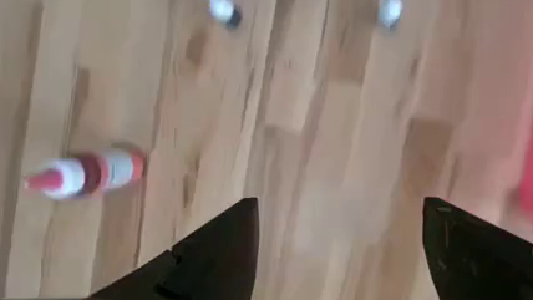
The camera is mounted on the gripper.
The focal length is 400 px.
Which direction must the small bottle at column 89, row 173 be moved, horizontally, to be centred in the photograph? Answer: right
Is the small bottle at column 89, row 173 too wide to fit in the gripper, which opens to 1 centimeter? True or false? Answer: True.
